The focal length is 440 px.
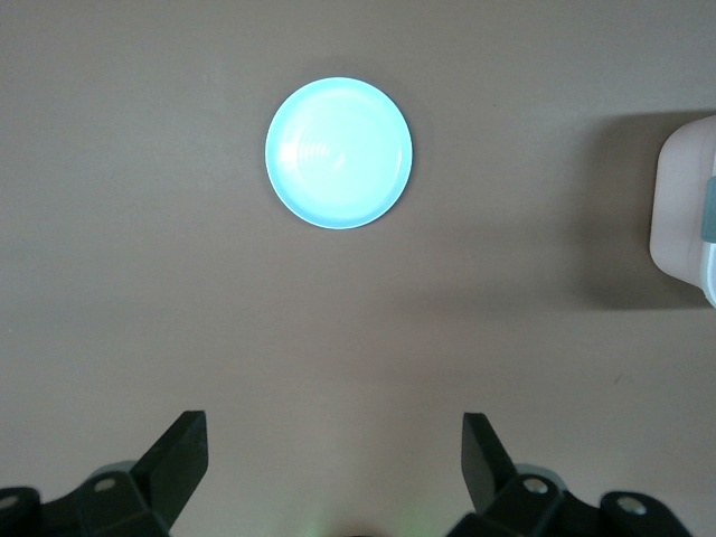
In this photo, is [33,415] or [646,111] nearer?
[646,111]

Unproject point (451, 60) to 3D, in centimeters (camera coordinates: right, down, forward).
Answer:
(11.2, -26.5, 53.8)

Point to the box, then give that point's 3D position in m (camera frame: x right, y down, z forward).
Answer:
(685, 214), at (0.363, -0.066, 0.482)

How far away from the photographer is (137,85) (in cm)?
55.6

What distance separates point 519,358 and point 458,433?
14.4cm

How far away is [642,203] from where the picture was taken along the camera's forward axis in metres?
0.56

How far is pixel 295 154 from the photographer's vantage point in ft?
1.84

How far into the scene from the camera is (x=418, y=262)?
1.937 ft

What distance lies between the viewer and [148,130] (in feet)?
1.86

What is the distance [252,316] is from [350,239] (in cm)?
17.7

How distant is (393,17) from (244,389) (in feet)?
1.77

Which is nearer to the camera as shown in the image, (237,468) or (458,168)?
(458,168)

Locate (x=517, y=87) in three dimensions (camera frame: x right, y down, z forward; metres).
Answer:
(0.196, -0.233, 0.541)

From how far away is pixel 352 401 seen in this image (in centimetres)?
63.5

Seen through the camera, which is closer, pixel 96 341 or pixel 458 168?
pixel 458 168

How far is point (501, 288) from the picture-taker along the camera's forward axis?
0.59m

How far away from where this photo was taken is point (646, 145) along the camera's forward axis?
0.55 m

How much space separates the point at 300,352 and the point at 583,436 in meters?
0.43
